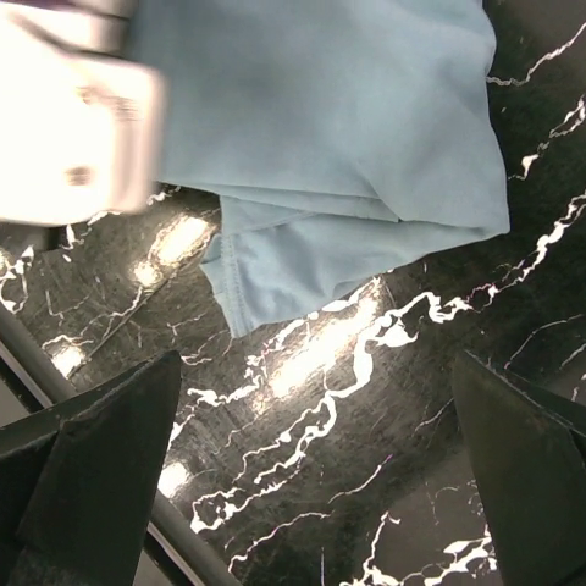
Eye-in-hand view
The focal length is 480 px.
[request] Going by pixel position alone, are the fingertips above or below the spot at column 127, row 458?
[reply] above
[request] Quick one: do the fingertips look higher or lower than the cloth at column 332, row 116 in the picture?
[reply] lower
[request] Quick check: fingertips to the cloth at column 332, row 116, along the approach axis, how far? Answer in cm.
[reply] 14.6cm
